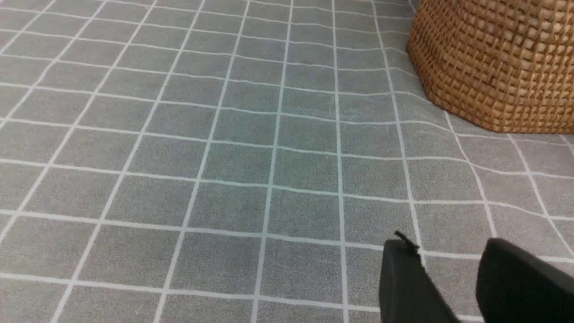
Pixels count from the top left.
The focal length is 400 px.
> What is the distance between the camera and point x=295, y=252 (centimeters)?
I'd say 22.5cm.
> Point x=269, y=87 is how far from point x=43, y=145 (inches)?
6.6in
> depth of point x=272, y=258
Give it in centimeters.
I'd say 22.0cm.
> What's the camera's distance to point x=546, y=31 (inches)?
10.9in or so.
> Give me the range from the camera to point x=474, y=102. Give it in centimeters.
The camera is 32.6cm from point x=474, y=102.
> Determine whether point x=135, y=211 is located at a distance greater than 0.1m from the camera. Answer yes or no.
yes
